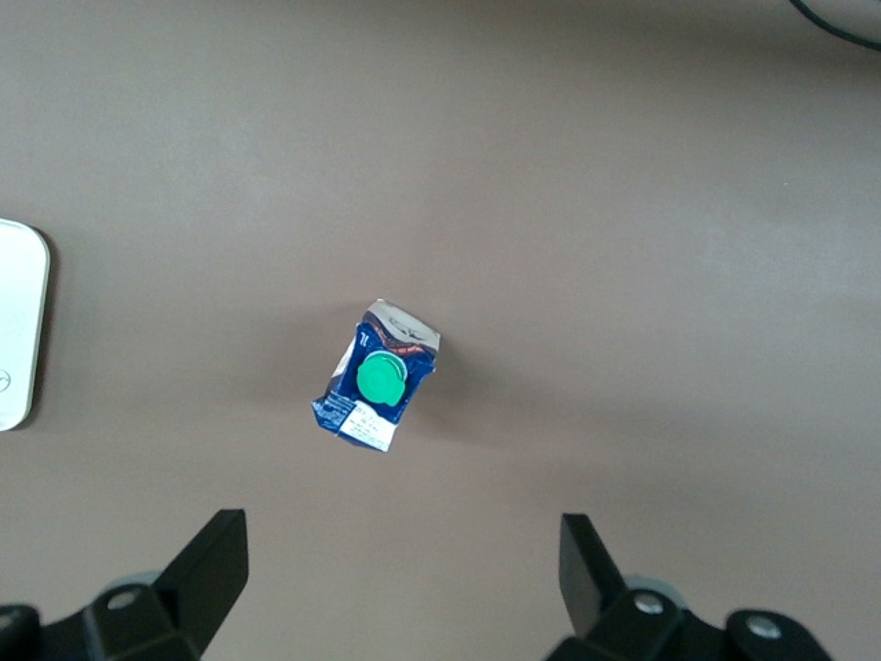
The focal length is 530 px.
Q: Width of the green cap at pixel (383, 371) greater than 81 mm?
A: no
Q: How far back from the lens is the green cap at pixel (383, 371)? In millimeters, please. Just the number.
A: 358
